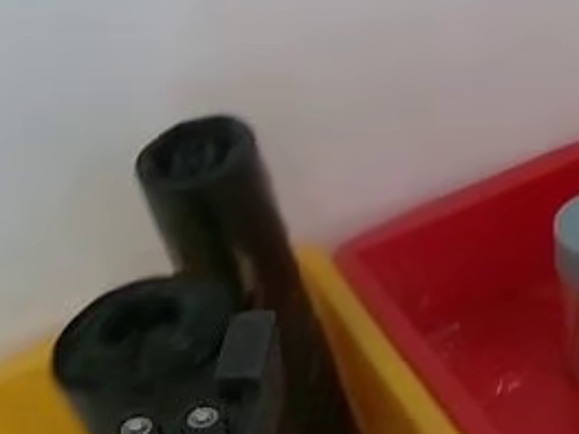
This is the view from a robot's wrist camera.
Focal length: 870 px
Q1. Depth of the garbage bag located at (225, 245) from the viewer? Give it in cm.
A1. 29.3 centimeters

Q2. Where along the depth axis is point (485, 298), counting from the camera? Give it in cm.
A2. 43.7 centimeters

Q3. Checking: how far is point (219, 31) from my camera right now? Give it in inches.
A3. 13.9 inches

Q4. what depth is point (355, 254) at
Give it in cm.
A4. 40.0 centimeters

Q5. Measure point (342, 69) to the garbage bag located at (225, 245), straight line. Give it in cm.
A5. 12.1 centimeters

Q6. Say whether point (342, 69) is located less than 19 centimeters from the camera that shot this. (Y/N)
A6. N

